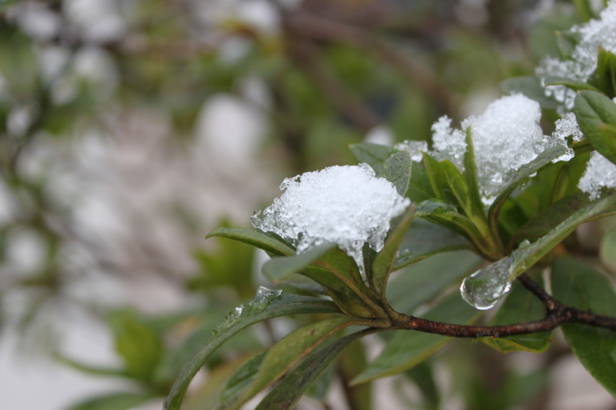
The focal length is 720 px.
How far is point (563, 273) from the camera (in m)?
0.13
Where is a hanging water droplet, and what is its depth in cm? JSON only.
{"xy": [487, 284], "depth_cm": 10.4}
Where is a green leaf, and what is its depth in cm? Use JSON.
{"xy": [614, 348], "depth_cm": 11.6}
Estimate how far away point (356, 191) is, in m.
0.10
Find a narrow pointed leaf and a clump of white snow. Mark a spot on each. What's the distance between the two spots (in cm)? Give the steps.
Narrow pointed leaf: pixel (235, 327), depth ≈ 10.1 cm
Clump of white snow: pixel (334, 209), depth ≈ 10.3 cm
Difference across the image ≈ 2.2 cm
Depth difference = 10.3 - 10.1 = 0.2 cm
Straight-line distance = sqrt(difference across the image^2 + depth difference^2) = sqrt(2.2^2 + 0.2^2) = 2.2 cm
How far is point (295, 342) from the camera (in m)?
0.10
